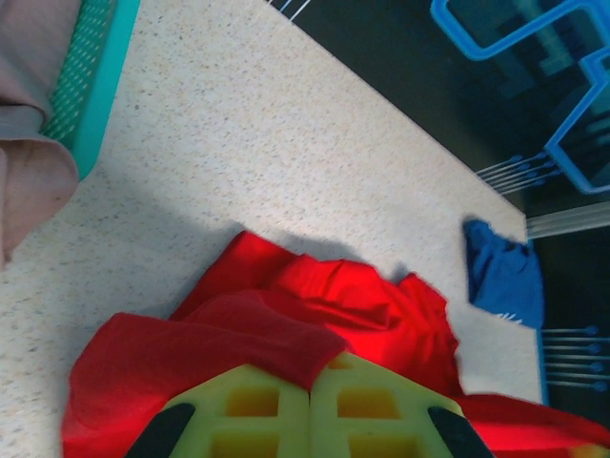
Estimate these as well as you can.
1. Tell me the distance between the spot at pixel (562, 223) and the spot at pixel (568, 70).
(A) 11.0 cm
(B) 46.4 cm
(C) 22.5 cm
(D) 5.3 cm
B
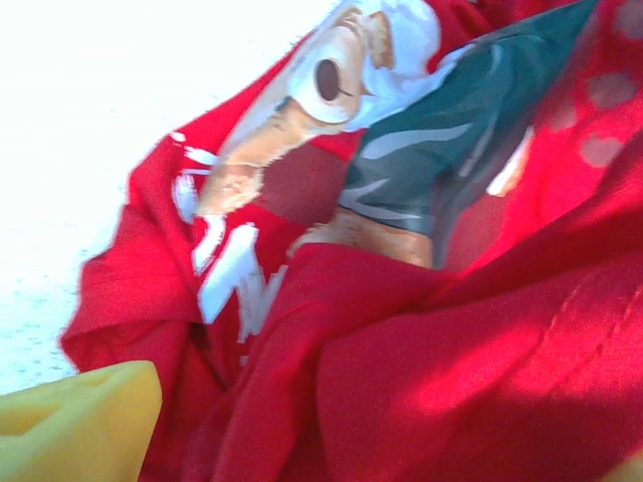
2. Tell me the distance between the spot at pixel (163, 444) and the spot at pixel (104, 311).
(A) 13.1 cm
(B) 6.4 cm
B
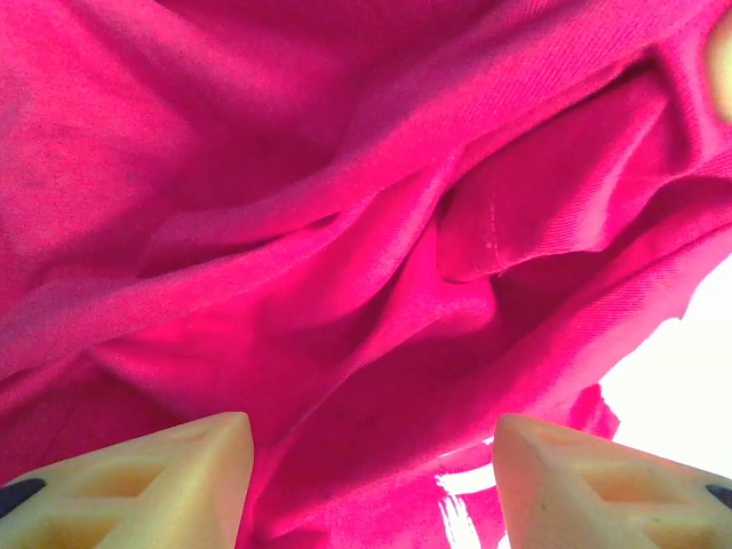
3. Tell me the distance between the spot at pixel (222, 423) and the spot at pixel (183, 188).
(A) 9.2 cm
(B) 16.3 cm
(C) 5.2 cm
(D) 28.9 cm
A
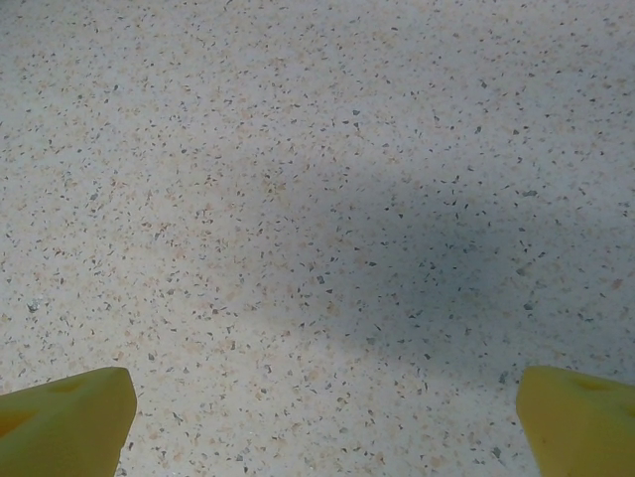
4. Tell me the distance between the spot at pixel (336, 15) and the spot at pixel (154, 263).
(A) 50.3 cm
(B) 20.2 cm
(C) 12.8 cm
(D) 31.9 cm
B
